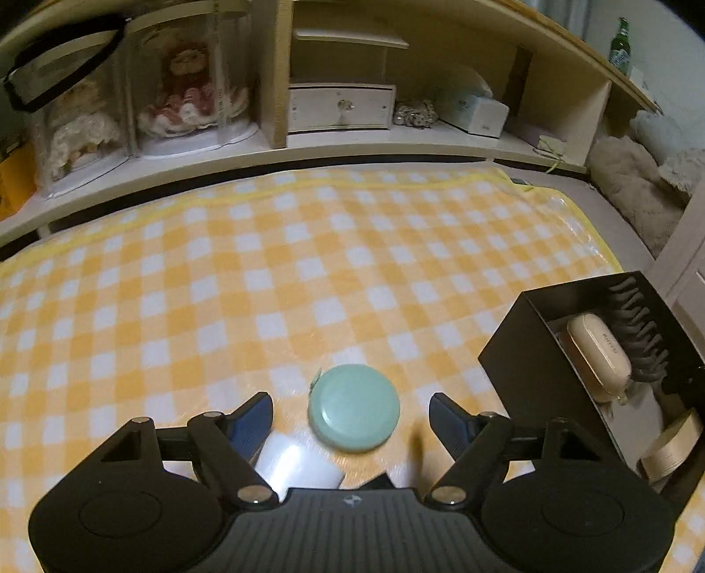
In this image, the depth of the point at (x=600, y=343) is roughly 20 cm.
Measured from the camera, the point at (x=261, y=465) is 14 cm away.
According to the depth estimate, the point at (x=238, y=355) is 19 cm from the camera.
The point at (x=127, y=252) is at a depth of 22 cm.
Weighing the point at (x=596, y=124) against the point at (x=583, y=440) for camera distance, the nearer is the point at (x=583, y=440).
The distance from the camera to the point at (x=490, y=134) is 54 cm.
